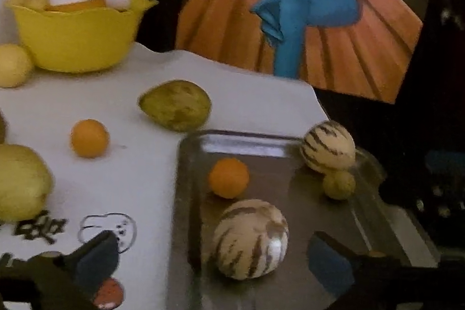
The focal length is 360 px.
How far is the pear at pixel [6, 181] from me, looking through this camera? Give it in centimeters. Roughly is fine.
Close to 20 cm.
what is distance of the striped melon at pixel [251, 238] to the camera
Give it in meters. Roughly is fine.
The striped melon at pixel [251, 238] sits about 0.20 m away.
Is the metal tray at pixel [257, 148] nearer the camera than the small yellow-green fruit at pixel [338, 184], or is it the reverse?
The small yellow-green fruit is nearer.
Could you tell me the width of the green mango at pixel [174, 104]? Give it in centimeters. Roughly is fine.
Around 7 cm across.
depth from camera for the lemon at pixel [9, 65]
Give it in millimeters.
Roughly 375 mm.
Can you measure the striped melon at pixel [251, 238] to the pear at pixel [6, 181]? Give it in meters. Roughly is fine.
Around 0.16 m, point to point.
